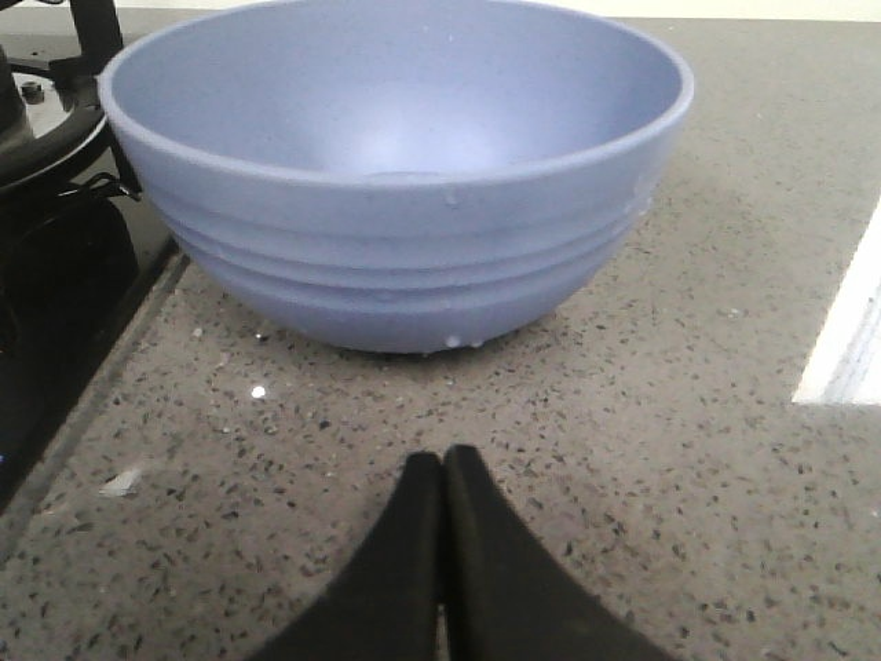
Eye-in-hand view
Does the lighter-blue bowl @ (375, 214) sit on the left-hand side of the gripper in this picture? Yes.
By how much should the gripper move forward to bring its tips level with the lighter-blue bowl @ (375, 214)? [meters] 0.024 meters.
